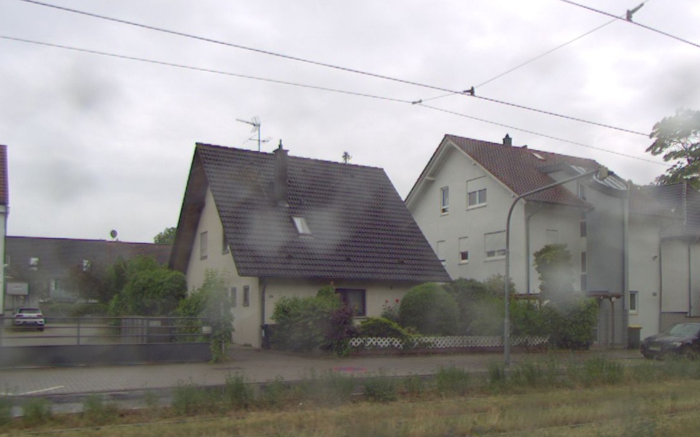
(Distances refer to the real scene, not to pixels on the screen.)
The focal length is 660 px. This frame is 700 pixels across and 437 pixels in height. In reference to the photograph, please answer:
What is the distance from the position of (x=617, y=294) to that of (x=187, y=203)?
879 inches

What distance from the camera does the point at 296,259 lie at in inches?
1062

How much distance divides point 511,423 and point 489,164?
27669 millimetres

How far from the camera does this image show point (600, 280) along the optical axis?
33.5 m

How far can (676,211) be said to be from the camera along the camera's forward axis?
45143 mm

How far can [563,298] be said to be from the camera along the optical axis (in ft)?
88.5

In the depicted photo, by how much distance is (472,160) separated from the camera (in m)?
35.8

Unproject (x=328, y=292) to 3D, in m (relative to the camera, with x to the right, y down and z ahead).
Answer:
(-0.84, 2.79, 25.92)

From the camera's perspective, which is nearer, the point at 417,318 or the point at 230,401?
the point at 230,401

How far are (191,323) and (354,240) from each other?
31.7ft

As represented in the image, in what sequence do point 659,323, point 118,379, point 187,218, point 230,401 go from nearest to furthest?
point 230,401 < point 118,379 < point 187,218 < point 659,323

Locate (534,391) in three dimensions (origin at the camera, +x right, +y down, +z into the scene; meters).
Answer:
(3.43, 3.08, 11.89)

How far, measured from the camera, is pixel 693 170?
220 ft

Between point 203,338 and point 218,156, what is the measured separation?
12079 mm

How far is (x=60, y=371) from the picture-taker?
658 inches

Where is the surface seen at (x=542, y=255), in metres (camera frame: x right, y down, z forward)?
(7.95, 1.48, 26.93)

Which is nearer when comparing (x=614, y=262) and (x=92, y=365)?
(x=92, y=365)

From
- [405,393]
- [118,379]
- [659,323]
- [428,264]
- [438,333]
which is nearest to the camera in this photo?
[405,393]

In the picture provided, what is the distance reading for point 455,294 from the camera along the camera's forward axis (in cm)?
3216

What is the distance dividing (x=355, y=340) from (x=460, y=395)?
419 inches

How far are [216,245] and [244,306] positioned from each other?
181 inches

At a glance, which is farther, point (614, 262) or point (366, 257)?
point (614, 262)

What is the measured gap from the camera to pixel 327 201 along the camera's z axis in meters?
31.3
